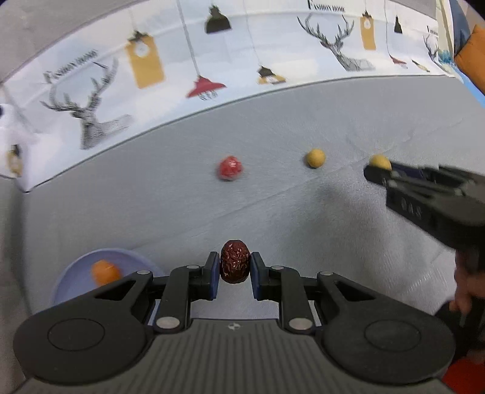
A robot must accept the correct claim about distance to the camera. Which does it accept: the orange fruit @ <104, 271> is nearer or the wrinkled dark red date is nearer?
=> The wrinkled dark red date is nearer.
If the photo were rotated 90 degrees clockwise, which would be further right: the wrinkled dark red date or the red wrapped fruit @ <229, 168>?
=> The red wrapped fruit.
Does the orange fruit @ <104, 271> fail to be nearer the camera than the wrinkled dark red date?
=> Yes.
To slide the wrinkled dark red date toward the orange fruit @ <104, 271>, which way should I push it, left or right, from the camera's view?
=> Left.
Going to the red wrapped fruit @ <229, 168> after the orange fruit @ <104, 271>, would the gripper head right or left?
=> Right.
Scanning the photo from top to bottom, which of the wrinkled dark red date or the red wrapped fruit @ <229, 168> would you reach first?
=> The red wrapped fruit.
